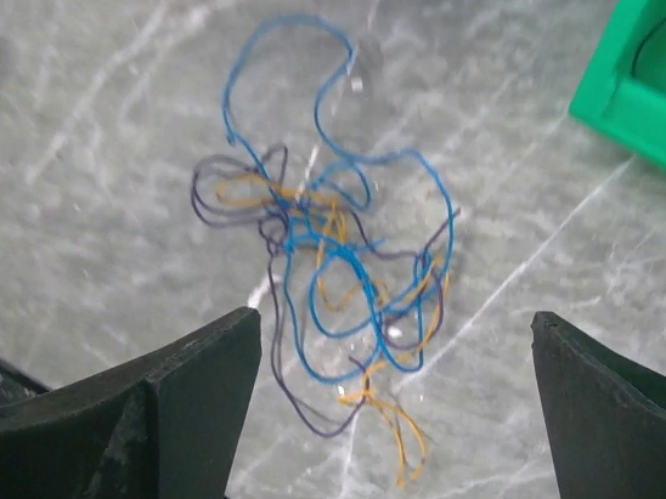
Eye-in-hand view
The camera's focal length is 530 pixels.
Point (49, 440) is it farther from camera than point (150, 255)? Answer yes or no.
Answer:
No.
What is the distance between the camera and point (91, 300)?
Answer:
37.2 cm.
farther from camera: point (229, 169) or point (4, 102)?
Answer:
Point (4, 102).
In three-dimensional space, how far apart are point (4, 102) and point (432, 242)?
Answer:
32.7 cm.
